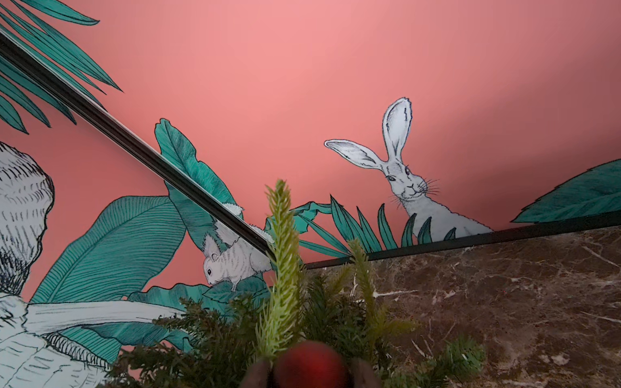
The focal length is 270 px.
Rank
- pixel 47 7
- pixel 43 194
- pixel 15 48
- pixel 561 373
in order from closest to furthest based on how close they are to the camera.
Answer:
pixel 561 373 → pixel 47 7 → pixel 43 194 → pixel 15 48

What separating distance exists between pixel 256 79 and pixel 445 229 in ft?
1.452

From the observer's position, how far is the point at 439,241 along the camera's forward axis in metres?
0.564

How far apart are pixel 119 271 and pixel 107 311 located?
86 millimetres

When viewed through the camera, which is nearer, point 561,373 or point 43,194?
point 561,373

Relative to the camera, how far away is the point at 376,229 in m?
0.623

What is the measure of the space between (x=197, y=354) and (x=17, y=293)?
1.998 ft

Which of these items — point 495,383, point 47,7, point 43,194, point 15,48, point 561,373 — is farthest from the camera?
point 15,48

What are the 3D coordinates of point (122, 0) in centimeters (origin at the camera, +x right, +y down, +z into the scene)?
(-31.0, -29.5, 46.5)

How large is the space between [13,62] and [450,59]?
885 millimetres

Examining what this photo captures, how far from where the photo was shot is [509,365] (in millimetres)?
341

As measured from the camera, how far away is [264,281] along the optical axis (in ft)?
2.865

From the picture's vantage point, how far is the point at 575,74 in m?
0.309

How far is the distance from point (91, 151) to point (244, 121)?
0.425 meters

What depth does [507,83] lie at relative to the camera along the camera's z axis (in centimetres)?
34.0

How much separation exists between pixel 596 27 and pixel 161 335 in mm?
892

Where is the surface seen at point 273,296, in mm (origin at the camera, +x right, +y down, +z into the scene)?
(-20, 52, 144)

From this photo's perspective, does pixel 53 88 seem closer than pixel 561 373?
No

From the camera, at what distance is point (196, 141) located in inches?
25.87

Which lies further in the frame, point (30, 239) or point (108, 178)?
point (108, 178)

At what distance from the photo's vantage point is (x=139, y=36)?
502 mm

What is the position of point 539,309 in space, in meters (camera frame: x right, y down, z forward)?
(0.306, 0.145, 0.356)

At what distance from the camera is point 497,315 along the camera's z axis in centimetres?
38.7
